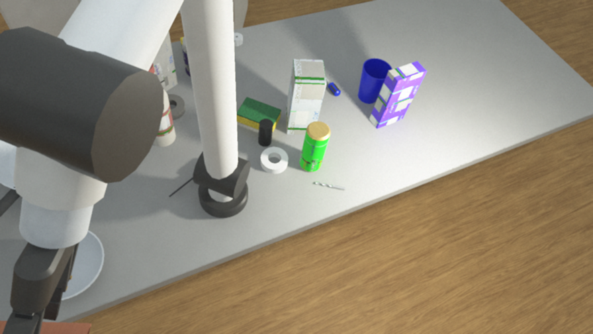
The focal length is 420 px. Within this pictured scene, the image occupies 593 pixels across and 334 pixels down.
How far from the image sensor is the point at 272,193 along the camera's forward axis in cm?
96.5

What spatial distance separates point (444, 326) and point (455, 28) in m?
1.006

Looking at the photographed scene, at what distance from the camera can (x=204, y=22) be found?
498 mm

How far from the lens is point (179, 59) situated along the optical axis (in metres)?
1.160

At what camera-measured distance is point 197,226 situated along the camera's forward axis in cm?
89.8

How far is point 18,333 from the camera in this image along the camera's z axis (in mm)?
326

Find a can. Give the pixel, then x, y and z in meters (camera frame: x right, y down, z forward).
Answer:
[314, 146], at (0.040, -0.045, 0.918)

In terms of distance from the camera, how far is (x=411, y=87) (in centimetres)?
101.7

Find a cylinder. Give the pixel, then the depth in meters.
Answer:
(265, 132), 0.986 meters

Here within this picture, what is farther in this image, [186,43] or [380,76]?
[380,76]

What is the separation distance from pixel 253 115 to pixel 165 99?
0.739 feet

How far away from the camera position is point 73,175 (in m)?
0.292

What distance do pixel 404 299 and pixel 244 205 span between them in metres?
0.845

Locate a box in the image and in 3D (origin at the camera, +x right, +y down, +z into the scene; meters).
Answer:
(304, 95), at (0.019, -0.161, 0.945)

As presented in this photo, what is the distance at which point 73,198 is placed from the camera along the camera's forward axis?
303 millimetres

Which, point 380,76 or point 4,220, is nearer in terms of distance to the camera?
point 4,220

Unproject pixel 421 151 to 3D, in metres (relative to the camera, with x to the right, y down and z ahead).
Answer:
(0.323, -0.040, 1.083)

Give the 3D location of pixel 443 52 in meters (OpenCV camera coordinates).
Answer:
(0.456, -0.355, 1.308)

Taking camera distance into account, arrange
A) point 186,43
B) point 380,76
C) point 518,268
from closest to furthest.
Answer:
point 186,43
point 380,76
point 518,268

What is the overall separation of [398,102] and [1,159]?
36.01 inches
